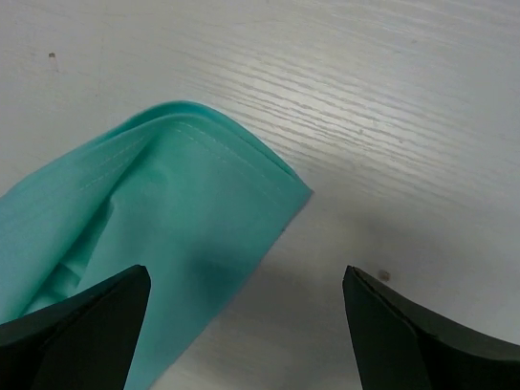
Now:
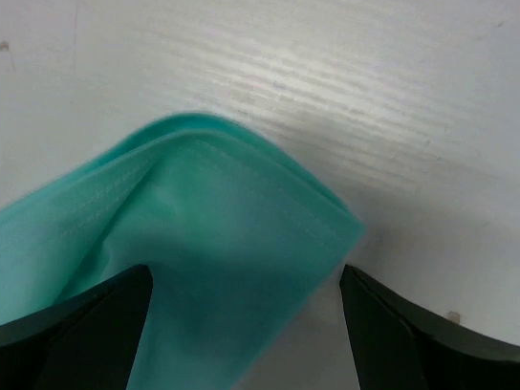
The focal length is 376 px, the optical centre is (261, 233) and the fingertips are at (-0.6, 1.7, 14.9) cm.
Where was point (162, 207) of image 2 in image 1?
[157, 172]
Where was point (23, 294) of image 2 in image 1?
[47, 239]
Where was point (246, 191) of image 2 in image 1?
[219, 163]
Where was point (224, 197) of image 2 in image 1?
[203, 168]
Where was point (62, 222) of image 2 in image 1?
[80, 180]
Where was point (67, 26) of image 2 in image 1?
[98, 41]
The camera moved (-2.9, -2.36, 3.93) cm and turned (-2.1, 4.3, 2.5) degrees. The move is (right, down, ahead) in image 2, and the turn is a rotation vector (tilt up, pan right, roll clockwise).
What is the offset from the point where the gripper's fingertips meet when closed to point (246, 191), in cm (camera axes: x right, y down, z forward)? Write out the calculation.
Match in image 1: (219, 163)
Lens distortion: small
With the camera's turn undone = (219, 163) rotated by (2.1, -4.3, -2.5) degrees = (186, 150)
Parallax in x = 186 - 246 = -60 px
Pixels from centre = 186 - 261 = -75 px
Depth = (focal length * move right - pixels from centre * move ahead) / parallax = (376 * (-2.9) - (-75) * 3.93) / (-60) = (-1090.4 - (-294.75)) / (-60) = -795.65 / (-60) = 13.3 cm
Right of the camera = (x - centre x) * depth / focal length = (246 - 261) * 13.3 / 376 = -0.5 cm
Down from the camera = (y - centre y) * depth / focal length = (191 - 233) * 13.3 / 376 = -1.5 cm
From the fingertips = (right, down, depth) - fingertips = (-0.5, -1.5, 13.3) - (-0.6, 1.7, 14.9) = (0.1, -3.2, -1.6) cm
If I closed now, would that point be between the fingertips? no
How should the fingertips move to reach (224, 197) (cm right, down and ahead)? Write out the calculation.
Match in image 1: (203, 168)
Lens distortion: small
With the camera's turn undone = (203, 168) rotated by (2.1, -4.3, -2.5) degrees = (170, 156)
Parallax in x = 170 - 224 = -54 px
Pixels from centre = 170 - 261 = -91 px
Depth = (focal length * move right - pixels from centre * move ahead) / parallax = (376 * (-2.9) - (-91) * 3.93) / (-54) = (-1090.4 - (-357.63)) / (-54) = -732.77 / (-54) = 13.6 cm
Right of the camera = (x - centre x) * depth / focal length = (224 - 261) * 13.6 / 376 = -1.3 cm
Down from the camera = (y - centre y) * depth / focal length = (197 - 233) * 13.6 / 376 = -1.3 cm
From the fingertips = (right, down, depth) - fingertips = (-1.3, -1.3, 13.6) - (-0.6, 1.7, 14.9) = (-0.7, -3.0, -1.3) cm
If I closed now, would that point be between the fingertips? no
